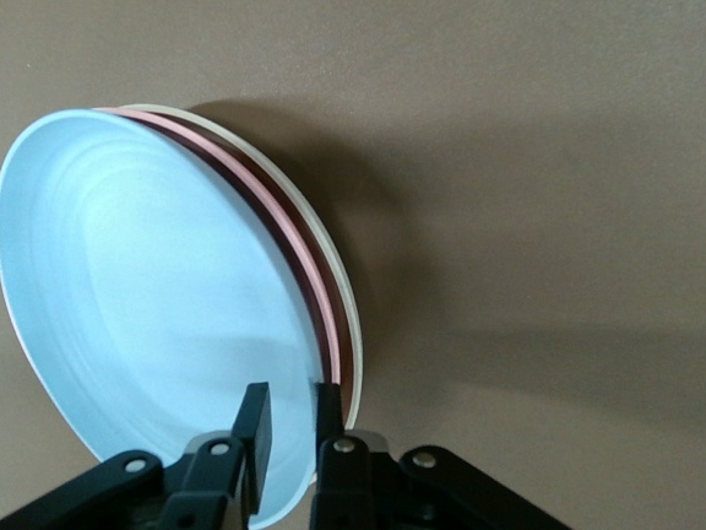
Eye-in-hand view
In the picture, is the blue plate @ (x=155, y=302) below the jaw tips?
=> nope
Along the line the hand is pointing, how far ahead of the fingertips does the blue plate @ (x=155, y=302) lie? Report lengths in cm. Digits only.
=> 6.7
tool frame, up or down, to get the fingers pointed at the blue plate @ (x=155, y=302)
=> up
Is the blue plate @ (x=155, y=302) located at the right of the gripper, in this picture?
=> nope
